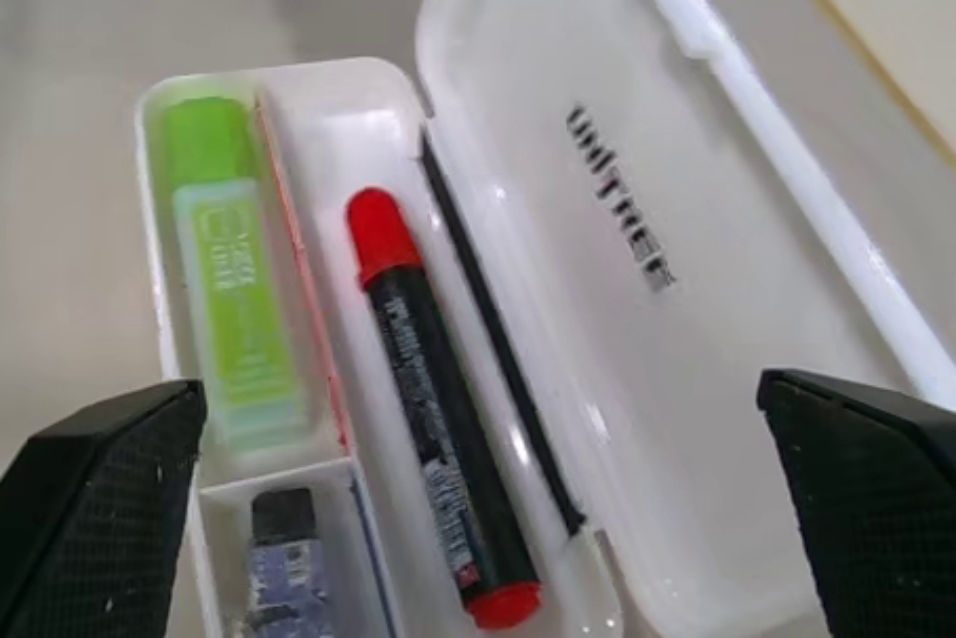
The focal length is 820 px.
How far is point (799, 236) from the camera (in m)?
0.130
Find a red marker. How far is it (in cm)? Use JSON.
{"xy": [485, 552], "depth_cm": 18.1}
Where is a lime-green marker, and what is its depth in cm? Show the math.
Position in the image: (209, 158)
Edge pixels: (189, 280), (267, 265)
Span in pixels = √((267 - 189)² + (280 - 265)²) = 79 px
Physical span ≈ 2.2 cm
Depth = focal length · physical span / span in pixels = 820 · 2.2 / 79 = 22.8 cm
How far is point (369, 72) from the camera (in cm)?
27.3
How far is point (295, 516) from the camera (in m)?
0.187
